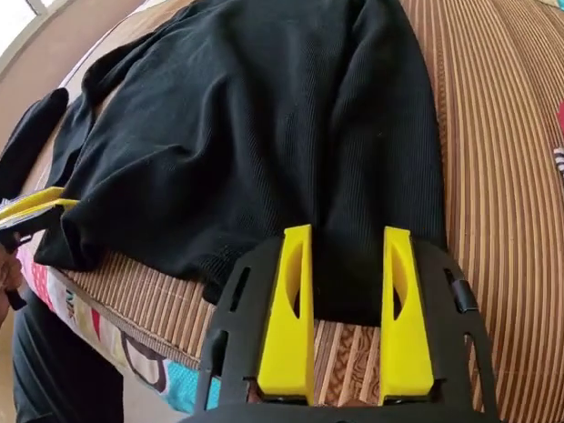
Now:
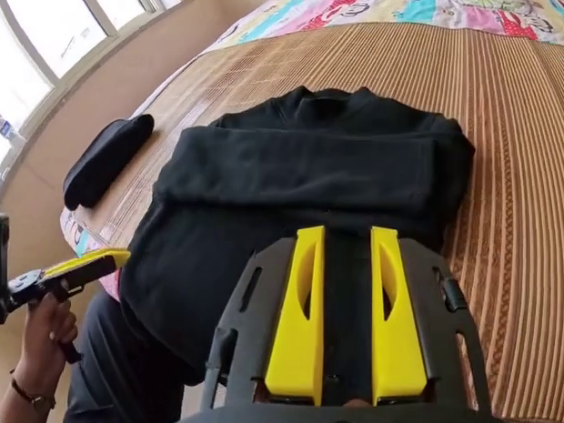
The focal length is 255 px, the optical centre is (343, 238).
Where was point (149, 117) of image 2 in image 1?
[65, 90]
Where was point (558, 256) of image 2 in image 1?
[516, 203]
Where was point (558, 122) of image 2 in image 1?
[511, 56]
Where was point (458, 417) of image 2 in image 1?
on the gripper
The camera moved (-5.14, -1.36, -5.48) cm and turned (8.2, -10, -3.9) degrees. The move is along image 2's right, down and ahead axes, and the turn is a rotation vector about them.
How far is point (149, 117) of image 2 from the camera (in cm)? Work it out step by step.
Match in image 1: (65, 90)
Lens distortion: too large to triangulate
Depth by eye ≈ 53.5 cm
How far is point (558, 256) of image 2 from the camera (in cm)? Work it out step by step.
Match in image 1: (516, 203)
Lens distortion: too large to triangulate
Depth by eye ≈ 21.6 cm
